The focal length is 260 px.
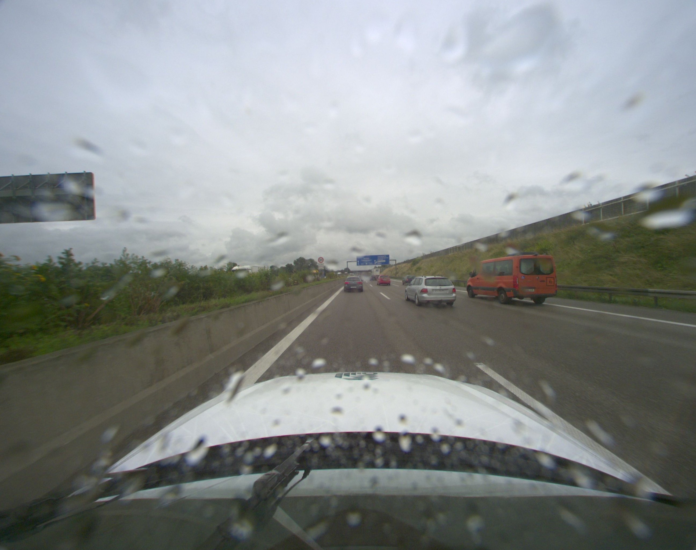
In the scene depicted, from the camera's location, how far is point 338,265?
34.1 meters

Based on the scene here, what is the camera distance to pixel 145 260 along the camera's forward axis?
528 cm

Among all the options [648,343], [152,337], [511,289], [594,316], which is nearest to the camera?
[152,337]

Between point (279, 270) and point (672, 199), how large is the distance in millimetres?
30941

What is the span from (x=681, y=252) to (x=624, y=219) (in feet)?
30.1

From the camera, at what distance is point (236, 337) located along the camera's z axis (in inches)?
197

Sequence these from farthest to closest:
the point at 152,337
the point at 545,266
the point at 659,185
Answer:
the point at 659,185 > the point at 545,266 > the point at 152,337

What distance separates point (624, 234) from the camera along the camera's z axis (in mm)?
20573

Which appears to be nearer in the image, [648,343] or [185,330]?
[185,330]

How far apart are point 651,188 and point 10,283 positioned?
35732mm

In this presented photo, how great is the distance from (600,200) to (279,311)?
42200mm

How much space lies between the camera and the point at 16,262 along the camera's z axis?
3021 millimetres

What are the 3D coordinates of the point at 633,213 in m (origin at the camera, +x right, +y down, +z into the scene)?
(25.19, -5.32, 23.34)

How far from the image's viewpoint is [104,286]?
4.30 m

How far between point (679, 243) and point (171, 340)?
2572 centimetres

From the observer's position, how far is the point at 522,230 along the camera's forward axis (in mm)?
39566

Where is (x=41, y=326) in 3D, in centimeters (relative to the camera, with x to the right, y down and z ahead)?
(-373, 62, 312)

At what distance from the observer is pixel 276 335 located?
6.68 m

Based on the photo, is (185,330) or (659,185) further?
(659,185)

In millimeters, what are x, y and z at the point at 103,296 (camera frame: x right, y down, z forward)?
(-4086, 379, 4264)

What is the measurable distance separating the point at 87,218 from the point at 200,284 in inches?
633

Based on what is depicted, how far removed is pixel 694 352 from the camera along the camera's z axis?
15.7 feet

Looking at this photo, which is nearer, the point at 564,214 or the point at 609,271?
the point at 609,271
